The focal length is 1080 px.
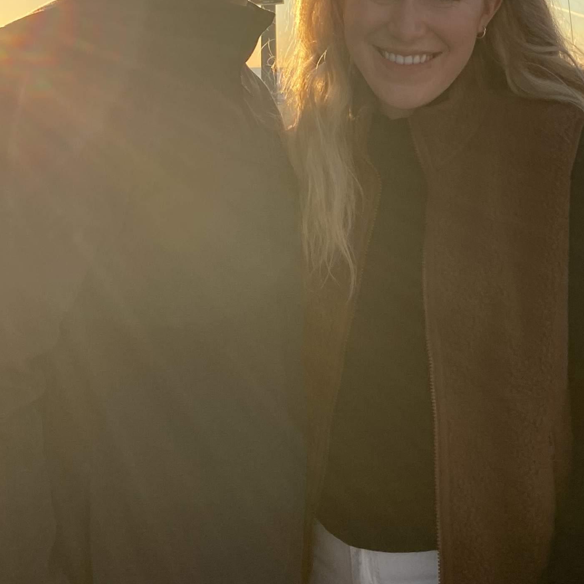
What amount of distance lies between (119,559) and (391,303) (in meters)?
0.58

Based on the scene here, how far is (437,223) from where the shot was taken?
1.74 metres

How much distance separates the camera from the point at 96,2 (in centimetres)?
150

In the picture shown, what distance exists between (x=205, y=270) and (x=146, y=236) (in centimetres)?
9

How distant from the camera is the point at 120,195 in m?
1.44

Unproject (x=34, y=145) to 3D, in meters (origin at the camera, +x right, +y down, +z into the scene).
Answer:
(-0.31, -0.18, 1.34)

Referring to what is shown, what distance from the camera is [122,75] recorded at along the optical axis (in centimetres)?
148

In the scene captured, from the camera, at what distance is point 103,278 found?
56.4 inches

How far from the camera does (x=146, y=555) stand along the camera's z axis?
1497 mm

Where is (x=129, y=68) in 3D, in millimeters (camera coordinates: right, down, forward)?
(-225, -308, 1491)

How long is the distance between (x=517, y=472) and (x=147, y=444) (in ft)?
1.92

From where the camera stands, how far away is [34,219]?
1.33 meters

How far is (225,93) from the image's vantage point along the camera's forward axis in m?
1.63

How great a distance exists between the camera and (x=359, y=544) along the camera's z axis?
5.87 feet

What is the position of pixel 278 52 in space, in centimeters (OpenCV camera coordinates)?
(-3, -49, 221)

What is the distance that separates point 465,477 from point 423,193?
1.52 ft

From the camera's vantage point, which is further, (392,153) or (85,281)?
(392,153)

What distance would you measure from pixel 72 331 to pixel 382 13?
77 centimetres

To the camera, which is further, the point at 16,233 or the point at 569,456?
the point at 569,456

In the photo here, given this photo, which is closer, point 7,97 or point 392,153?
point 7,97

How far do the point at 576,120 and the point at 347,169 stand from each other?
39 centimetres
